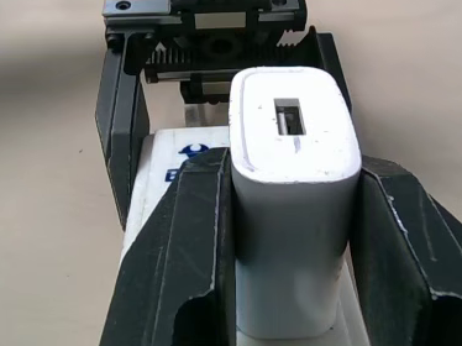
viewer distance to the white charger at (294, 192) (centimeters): 8
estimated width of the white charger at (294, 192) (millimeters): 19
